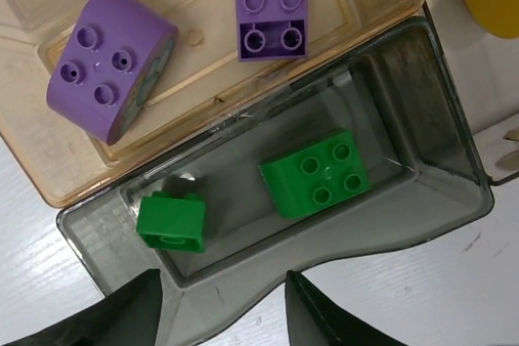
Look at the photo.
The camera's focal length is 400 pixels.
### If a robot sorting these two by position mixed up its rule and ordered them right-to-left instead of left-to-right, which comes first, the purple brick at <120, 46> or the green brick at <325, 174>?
The green brick.

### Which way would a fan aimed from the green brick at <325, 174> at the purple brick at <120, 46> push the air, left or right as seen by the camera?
Left.

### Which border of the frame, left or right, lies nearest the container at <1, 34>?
Left.

